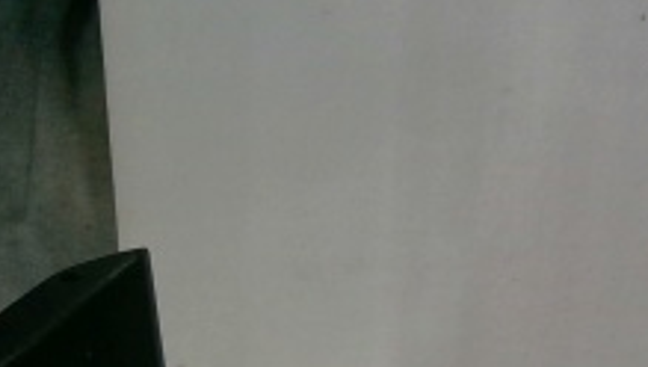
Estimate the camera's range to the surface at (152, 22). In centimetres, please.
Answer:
Roughly 23 cm.
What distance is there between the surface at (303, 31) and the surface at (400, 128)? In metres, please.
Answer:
~0.05 m
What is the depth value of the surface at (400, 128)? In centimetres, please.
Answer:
Somewhere near 22 cm.
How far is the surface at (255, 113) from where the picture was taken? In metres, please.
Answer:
Looks like 0.23 m.
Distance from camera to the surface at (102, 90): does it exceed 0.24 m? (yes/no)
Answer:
yes
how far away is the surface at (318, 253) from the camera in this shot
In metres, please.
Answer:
Roughly 0.23 m.
